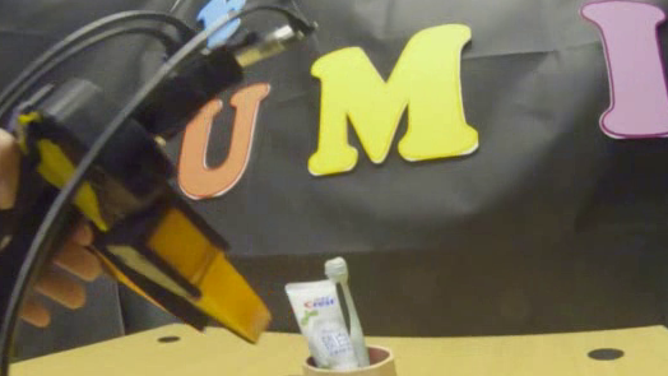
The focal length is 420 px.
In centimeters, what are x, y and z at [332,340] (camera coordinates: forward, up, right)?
(30.6, -13.3, -0.8)

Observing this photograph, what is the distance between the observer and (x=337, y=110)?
0.873m

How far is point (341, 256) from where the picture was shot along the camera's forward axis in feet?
2.618

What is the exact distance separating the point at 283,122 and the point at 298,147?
9.3 cm

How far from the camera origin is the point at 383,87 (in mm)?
821

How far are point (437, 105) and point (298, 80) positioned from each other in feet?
1.226

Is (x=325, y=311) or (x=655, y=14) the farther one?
(x=655, y=14)

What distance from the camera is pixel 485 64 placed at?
703 mm

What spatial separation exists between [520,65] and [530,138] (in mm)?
165

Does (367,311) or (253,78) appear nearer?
(367,311)

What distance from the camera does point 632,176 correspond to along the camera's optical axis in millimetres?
529

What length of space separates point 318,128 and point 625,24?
64.8 cm

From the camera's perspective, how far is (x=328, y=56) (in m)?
0.923

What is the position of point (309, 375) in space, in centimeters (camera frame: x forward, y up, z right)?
(29.3, -16.0, -3.0)

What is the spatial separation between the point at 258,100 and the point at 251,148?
0.145m

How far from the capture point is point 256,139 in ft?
3.243

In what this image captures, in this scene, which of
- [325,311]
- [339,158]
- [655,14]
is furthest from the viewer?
[339,158]

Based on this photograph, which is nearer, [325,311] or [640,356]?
[325,311]

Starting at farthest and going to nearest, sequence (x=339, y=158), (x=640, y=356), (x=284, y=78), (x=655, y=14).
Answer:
(x=284, y=78), (x=339, y=158), (x=655, y=14), (x=640, y=356)

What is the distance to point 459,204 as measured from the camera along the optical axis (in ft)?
2.242

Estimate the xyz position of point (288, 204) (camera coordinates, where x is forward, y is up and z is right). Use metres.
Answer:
(0.889, -0.037, -0.099)

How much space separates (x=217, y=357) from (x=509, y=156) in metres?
0.653

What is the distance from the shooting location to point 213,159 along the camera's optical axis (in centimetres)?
106.3
